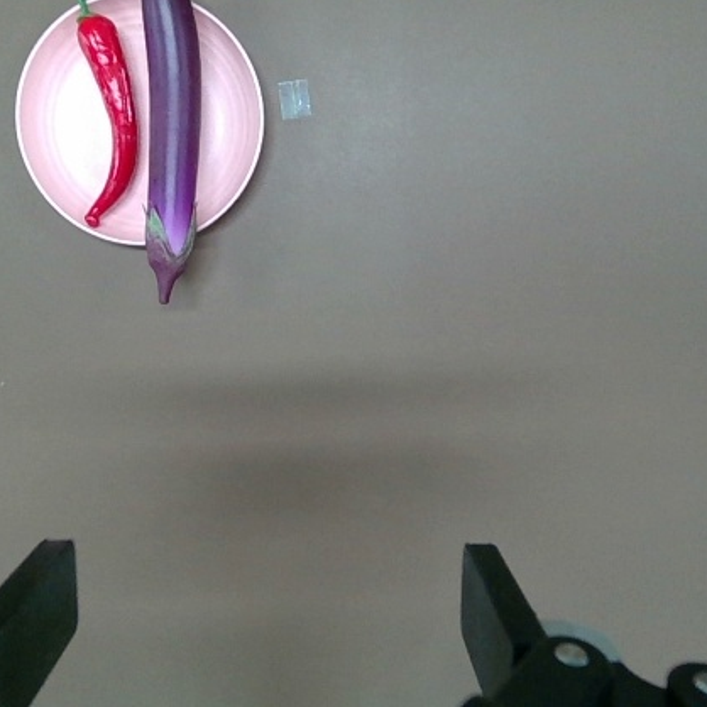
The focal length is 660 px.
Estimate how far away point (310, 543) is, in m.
0.580
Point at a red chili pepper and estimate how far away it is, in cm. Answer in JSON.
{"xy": [98, 39], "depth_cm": 49.7}
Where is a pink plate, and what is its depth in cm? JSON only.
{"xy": [61, 119], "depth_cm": 53.0}
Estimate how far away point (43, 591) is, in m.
0.131
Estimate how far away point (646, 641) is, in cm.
58.2
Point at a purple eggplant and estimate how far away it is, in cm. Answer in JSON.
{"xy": [169, 29], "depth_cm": 46.9}
